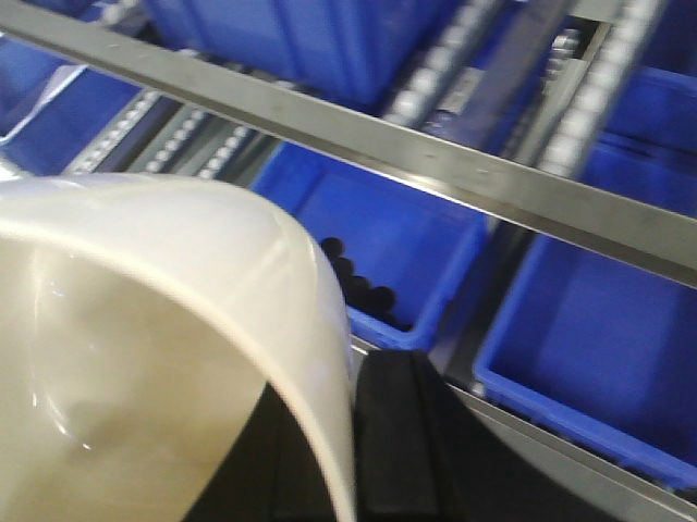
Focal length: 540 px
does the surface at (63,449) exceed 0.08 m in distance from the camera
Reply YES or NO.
YES
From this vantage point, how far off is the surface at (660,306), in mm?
920 mm from the camera.
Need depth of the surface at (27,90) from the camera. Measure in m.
The camera is 1.473 m from the surface at (27,90).
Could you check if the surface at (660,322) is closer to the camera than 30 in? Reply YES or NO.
NO
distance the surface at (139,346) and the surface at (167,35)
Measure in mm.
approx 642 mm
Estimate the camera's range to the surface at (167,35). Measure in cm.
70.6 cm, roughly.
